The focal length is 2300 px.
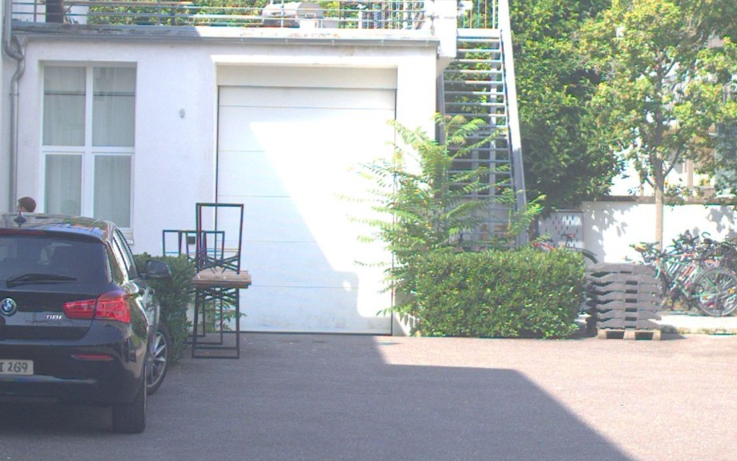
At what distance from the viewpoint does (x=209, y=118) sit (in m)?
30.7

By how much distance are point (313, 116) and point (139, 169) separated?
248 cm

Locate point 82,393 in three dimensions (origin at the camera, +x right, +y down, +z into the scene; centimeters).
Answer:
(-183, 103, 1468)

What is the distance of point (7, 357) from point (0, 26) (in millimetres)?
14210

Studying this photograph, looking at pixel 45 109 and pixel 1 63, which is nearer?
pixel 1 63

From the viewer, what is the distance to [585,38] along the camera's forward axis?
4181 cm

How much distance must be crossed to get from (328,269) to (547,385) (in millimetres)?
11705

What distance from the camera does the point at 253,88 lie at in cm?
3144

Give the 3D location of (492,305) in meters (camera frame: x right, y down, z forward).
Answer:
(1.55, 0.93, 28.72)

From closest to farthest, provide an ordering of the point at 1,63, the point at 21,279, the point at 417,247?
the point at 21,279 < the point at 1,63 < the point at 417,247

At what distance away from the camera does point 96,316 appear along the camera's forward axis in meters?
14.8

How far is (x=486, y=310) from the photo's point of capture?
2878 cm

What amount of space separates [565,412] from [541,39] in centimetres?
2444

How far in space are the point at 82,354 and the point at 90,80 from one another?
16993mm

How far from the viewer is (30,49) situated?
30651 mm

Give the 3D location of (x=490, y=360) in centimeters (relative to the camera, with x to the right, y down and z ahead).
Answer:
(123, 130, 2314)

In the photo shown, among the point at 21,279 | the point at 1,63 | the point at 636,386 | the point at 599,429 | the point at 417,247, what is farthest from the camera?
the point at 417,247

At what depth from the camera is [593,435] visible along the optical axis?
15.6 meters

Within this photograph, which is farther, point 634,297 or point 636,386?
point 634,297

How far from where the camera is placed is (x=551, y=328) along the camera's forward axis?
2900cm

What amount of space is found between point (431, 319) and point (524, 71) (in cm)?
819

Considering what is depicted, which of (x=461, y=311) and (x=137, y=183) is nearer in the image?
(x=461, y=311)

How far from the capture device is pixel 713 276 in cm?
3321
